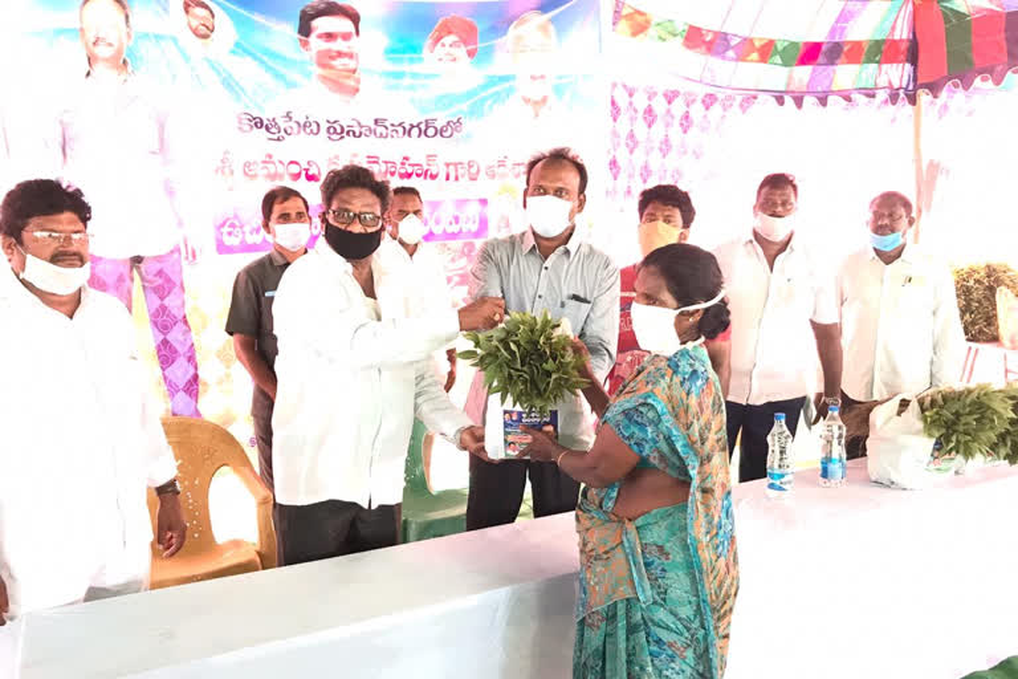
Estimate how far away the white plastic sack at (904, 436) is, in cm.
309.6
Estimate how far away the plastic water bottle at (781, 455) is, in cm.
300.1
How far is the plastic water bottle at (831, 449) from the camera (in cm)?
311.7
